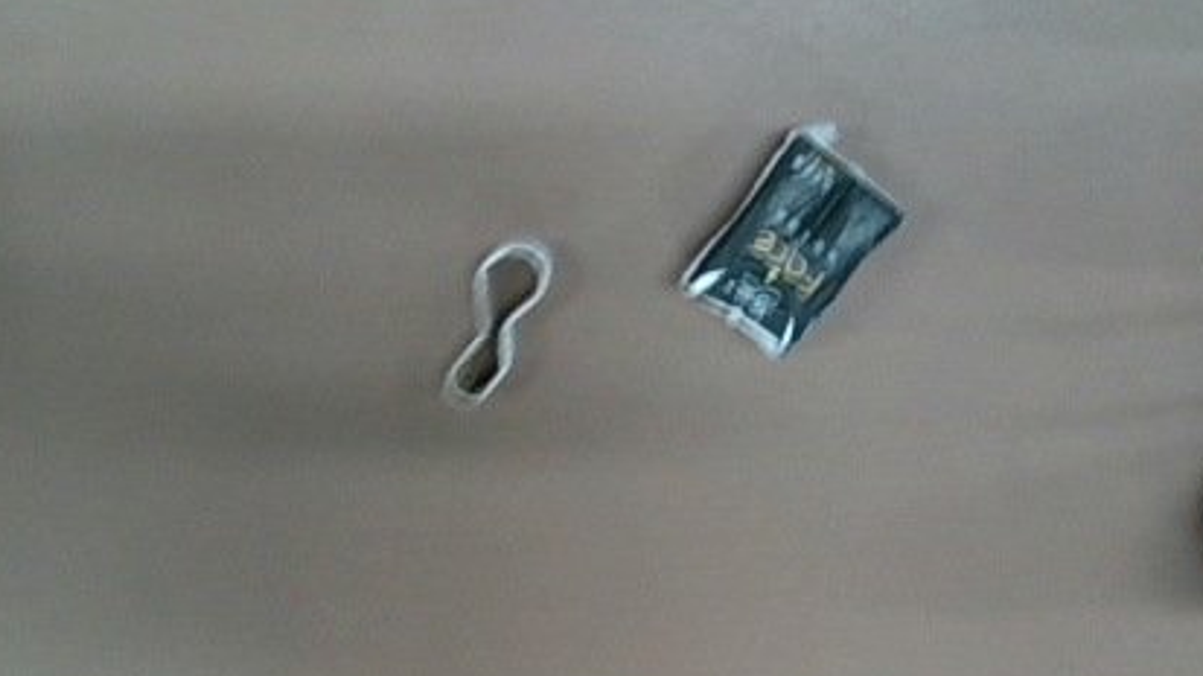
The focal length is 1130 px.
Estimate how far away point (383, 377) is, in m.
0.474
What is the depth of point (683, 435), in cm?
48.5
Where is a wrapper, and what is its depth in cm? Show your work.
Position in the image: (793, 237)
Edge pixels: (733, 326), (852, 167)
Span in the image = sqrt((852 - 733)^2 + (326 - 167)^2) = 199 px
True span: about 7.5 cm
Depth = focal length * true span / span in the image = 1130 * 7.5 / 199 = 42.6 cm
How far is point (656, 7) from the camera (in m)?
0.423
